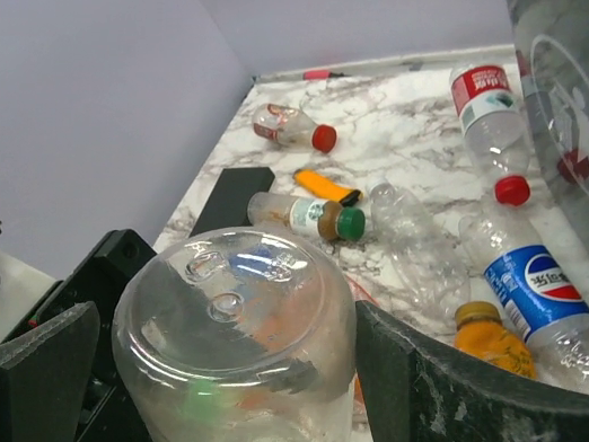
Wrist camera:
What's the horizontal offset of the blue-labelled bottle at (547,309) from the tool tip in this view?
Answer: right: 27.1 cm
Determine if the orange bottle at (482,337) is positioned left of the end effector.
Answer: nope
